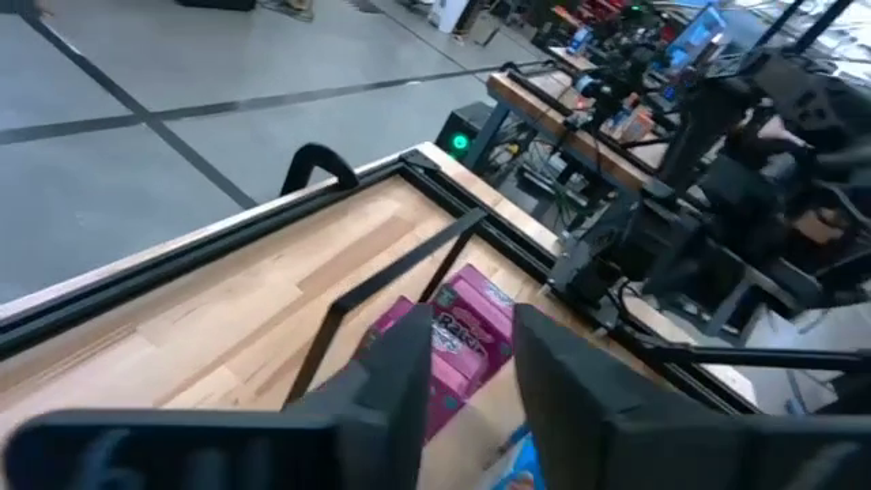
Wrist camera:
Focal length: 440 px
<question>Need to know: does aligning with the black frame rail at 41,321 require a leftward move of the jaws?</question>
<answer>yes</answer>
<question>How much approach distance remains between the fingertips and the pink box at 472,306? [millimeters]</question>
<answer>About 197 millimeters along the axis.</answer>
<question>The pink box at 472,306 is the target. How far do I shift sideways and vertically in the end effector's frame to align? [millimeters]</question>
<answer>In gripper coordinates, pointing the fingers straight at the pink box at 472,306 calls for a shift of 15 millimeters to the right and 97 millimeters down.</answer>
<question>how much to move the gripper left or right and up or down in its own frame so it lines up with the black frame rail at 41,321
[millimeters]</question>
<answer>It's 310 millimeters to the left and 108 millimeters down.</answer>
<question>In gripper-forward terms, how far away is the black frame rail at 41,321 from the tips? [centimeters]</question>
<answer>19.3 centimeters along the approach axis.</answer>
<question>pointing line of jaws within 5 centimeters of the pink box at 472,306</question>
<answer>no</answer>
